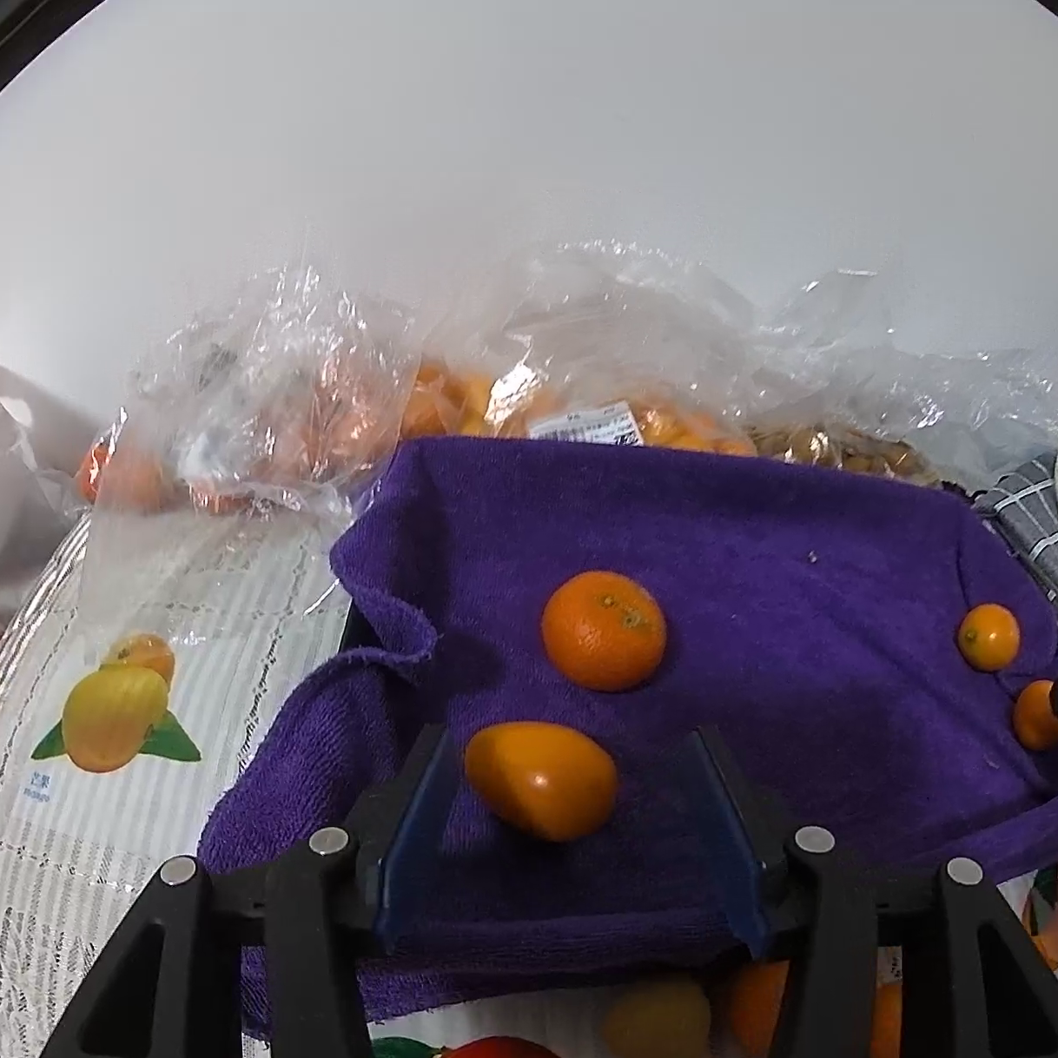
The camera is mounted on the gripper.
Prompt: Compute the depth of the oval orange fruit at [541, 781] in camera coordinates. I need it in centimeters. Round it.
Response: 13

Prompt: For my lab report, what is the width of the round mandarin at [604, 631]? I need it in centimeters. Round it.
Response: 4

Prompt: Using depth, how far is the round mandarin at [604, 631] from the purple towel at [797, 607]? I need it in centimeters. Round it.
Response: 11

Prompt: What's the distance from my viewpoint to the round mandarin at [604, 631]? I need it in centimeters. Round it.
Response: 16

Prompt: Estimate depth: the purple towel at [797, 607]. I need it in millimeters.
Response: 223

